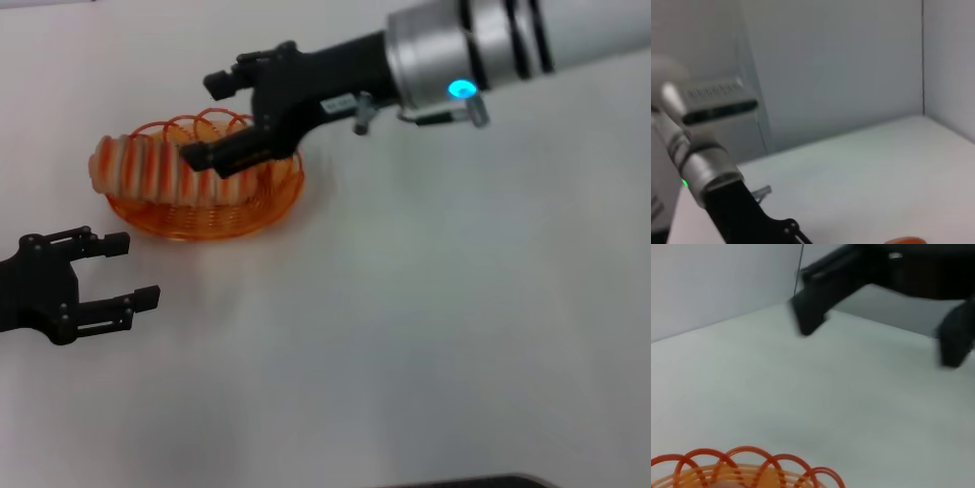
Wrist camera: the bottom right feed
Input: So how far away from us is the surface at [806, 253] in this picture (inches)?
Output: 36.2 in
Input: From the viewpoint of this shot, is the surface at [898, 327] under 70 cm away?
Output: no
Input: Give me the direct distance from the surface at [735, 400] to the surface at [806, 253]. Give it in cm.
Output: 47.2 cm
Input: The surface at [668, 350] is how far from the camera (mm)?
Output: 604 mm
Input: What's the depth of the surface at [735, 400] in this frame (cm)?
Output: 51.2 cm
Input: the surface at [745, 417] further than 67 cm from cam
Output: no
